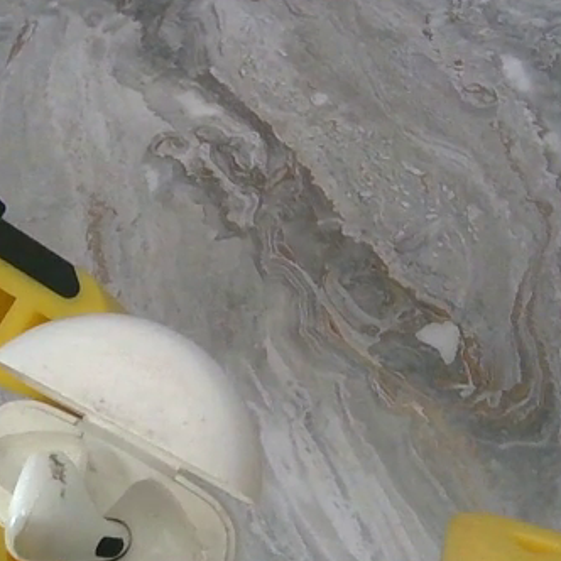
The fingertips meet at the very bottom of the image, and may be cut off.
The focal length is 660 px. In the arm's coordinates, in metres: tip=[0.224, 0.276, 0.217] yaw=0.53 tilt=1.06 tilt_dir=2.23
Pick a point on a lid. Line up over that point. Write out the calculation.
Lid: pixel (125, 374)
Where the gripper would land: (233, 557)
Offset right in the picture ≈ -0.011 m
Offset up in the picture ≈ 0.021 m
Picture right, in the arm's axes = (cos(yaw), sin(yaw)) = (cos(0.53), sin(0.53)) = (0.863, 0.506)
Picture up, in the arm's axes = (-sin(yaw), cos(yaw)) = (-0.506, 0.863)
Move = offset right × picture right + offset up × picture up = -0.011 × (0.863, 0.506) + 0.021 × (-0.506, 0.863) = (-0.020, 0.013) m
Goal = tip + move = (0.224, 0.276) + (-0.020, 0.013) = (0.204, 0.289) m
Distance to move = √((-0.020)² + 0.013²) = 0.024 m
Lined up before moving (within 0.02 m)? 0.024 ≥ 0.02, so no
